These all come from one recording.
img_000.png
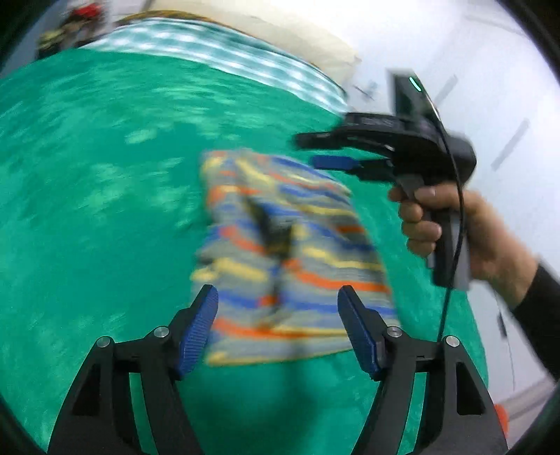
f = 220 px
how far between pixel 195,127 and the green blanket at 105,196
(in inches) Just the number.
8.5
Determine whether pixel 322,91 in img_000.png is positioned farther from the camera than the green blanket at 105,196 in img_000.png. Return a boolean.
True
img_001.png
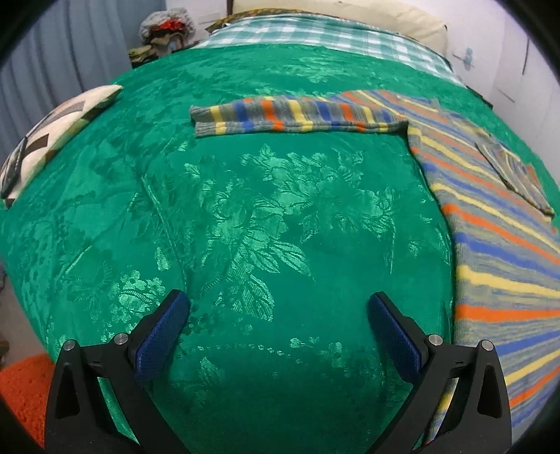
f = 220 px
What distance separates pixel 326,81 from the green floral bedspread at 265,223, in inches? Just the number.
12.5
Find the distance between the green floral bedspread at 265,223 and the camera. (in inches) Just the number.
5.1
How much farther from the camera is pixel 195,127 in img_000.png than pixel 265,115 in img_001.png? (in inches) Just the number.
5.4
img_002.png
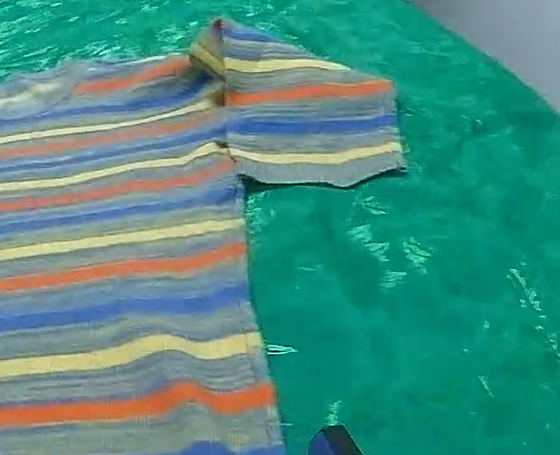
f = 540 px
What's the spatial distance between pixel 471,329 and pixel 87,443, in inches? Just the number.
6.7
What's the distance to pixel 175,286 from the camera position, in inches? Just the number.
9.9
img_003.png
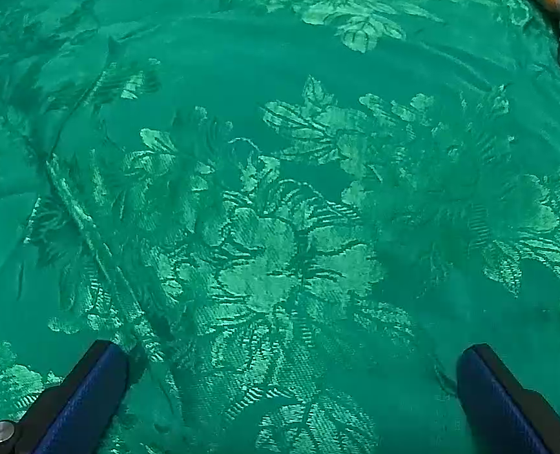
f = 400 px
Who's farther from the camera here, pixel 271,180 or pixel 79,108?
pixel 79,108
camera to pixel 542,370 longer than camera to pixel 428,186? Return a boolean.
False
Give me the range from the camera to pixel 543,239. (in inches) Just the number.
4.3
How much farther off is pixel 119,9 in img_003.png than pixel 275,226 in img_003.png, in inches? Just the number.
3.9
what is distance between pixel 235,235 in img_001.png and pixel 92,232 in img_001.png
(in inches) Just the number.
4.7
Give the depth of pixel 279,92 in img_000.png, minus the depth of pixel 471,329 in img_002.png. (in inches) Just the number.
23.4
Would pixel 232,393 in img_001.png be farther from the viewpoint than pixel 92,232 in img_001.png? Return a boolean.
False
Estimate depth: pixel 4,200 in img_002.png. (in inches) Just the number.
12.7
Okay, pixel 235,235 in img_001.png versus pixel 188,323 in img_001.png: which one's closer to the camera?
pixel 188,323 in img_001.png
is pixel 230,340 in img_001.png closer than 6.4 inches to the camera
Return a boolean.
True
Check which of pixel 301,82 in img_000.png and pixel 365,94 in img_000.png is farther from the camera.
pixel 365,94 in img_000.png
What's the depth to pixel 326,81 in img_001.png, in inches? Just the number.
11.8
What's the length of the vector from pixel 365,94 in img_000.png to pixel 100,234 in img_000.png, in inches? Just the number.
81.3
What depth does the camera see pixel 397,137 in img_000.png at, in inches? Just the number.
5.9
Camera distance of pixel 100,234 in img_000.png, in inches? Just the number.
6.1
